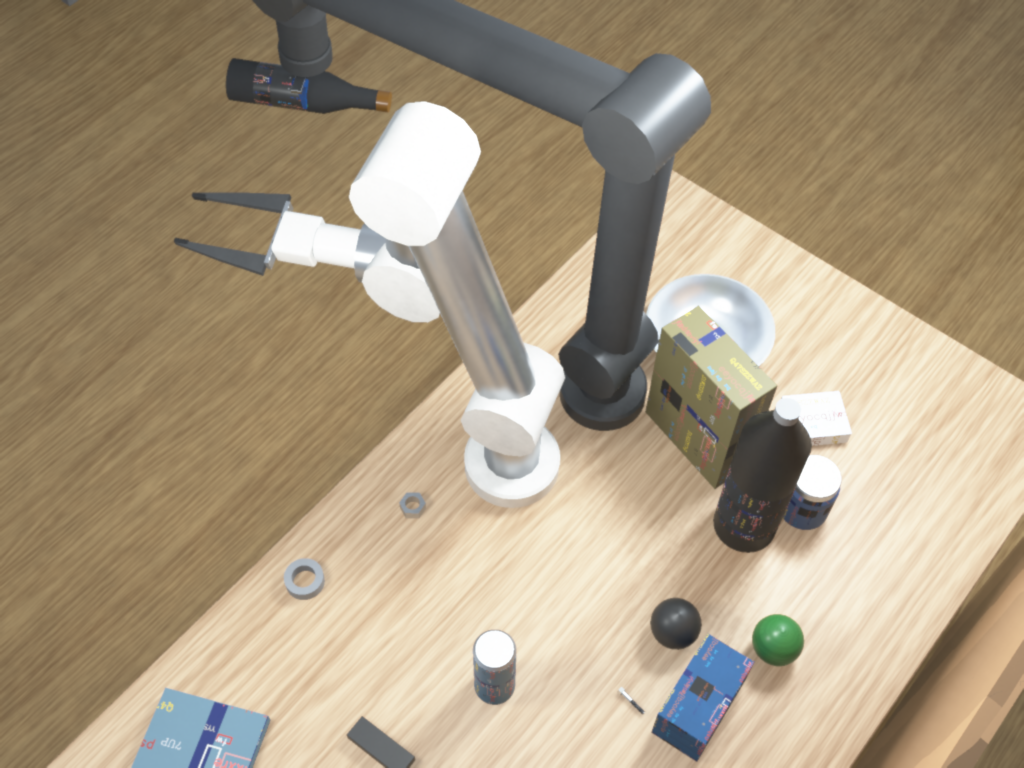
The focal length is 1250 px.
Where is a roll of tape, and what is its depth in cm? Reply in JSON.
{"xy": [307, 590], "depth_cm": 166.8}
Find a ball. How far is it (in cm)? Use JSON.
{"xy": [675, 623], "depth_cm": 160.1}
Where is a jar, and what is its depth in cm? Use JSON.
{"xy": [814, 494], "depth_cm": 166.3}
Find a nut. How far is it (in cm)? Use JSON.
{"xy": [413, 512], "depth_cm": 173.3}
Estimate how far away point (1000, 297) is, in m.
2.812
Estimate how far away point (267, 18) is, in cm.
327.1
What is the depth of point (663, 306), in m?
1.915
